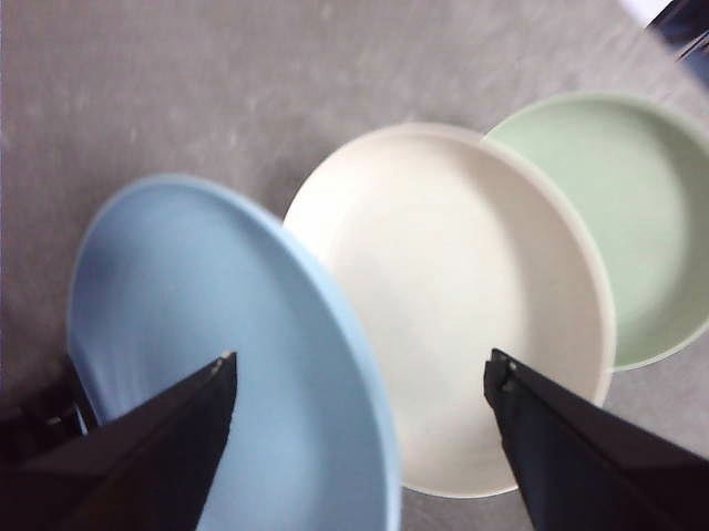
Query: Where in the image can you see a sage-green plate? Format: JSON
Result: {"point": [632, 209]}
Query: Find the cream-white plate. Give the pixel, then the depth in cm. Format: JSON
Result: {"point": [454, 299], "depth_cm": 28}
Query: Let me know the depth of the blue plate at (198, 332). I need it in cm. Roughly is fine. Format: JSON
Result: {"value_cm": 23}
